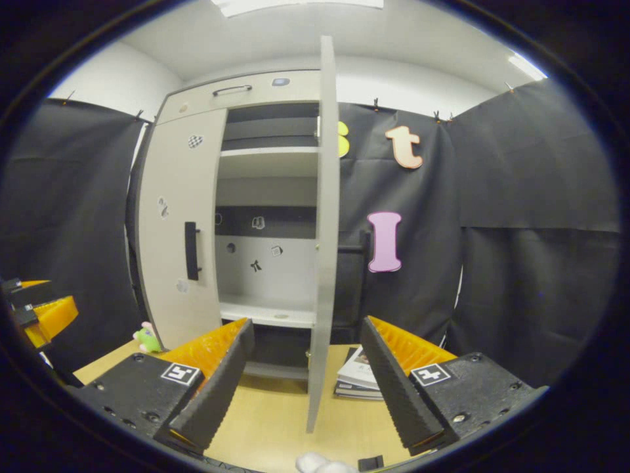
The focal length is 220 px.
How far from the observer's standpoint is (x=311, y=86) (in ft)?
0.393

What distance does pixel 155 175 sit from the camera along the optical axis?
0.123m

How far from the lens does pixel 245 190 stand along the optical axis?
0.218 metres

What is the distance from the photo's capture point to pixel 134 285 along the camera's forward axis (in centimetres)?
28.5

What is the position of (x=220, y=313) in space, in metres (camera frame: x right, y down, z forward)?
(-0.074, 0.068, 0.142)

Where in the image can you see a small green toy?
(147, 339)

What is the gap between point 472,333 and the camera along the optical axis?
0.240 metres

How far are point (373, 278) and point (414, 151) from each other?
235 mm

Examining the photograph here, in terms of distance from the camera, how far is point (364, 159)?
0.970 ft

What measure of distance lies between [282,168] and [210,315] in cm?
14.7

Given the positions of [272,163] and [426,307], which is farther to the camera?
[426,307]

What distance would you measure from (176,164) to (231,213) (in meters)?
0.111

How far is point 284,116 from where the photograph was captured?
0.147 m

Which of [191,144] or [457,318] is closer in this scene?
[191,144]

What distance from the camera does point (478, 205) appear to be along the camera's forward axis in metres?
0.242

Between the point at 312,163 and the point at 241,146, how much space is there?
10.6 centimetres

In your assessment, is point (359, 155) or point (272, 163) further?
point (359, 155)

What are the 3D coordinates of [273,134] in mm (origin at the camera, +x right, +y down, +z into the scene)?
(-42, -120, 191)
